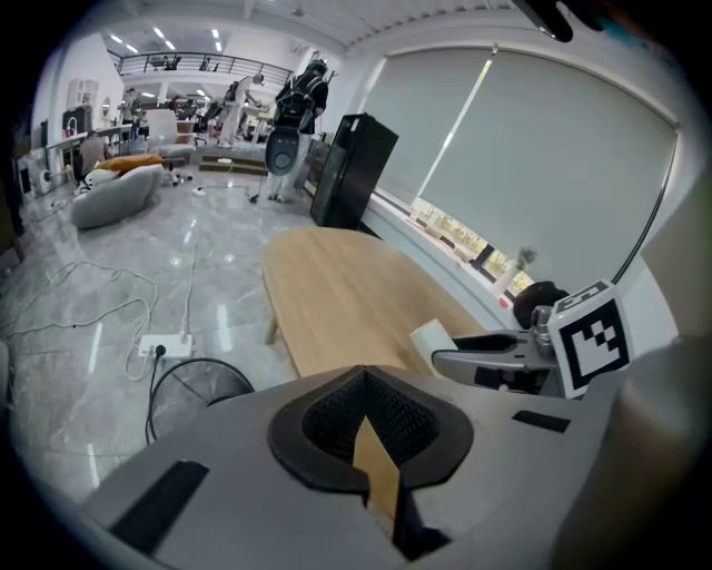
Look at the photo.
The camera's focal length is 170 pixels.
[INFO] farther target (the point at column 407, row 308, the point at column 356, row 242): point at column 356, row 242
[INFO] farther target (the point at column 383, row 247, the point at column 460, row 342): point at column 383, row 247
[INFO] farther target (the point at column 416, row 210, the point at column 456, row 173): point at column 416, row 210
